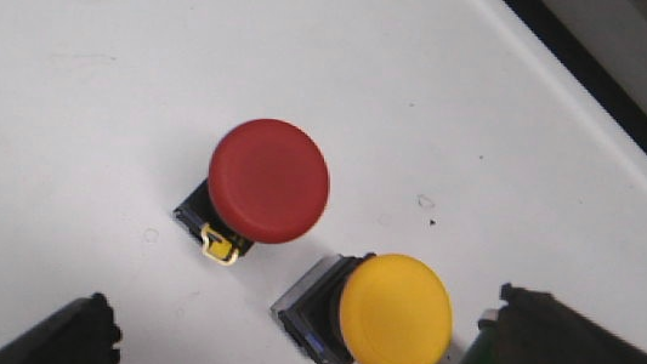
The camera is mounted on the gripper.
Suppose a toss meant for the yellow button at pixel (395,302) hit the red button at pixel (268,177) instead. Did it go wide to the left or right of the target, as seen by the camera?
left
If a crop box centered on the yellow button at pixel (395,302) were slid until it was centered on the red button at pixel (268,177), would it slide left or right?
left
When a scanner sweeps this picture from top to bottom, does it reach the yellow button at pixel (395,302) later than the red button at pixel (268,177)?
yes
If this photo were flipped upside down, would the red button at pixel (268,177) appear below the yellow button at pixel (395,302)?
yes
